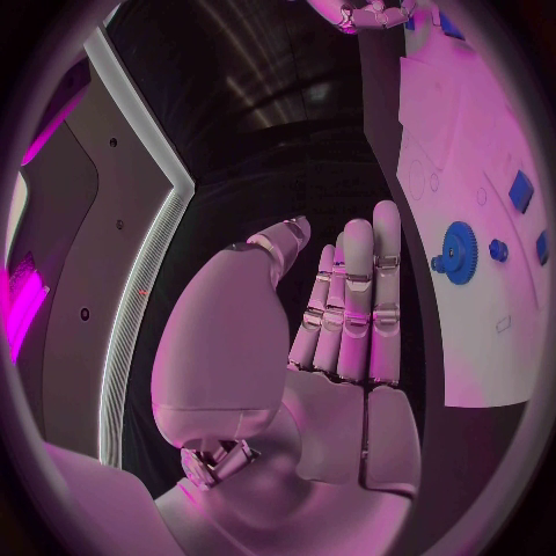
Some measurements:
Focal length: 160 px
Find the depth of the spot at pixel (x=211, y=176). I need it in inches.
About 60.2 inches
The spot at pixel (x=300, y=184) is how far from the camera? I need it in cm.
About 98.0 centimeters
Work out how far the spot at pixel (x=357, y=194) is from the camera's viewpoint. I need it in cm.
About 80.4 centimeters
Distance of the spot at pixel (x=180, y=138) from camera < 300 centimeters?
Yes
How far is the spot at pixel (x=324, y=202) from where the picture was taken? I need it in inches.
About 34.0 inches
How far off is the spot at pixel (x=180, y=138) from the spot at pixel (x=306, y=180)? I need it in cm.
About 157.8 centimeters
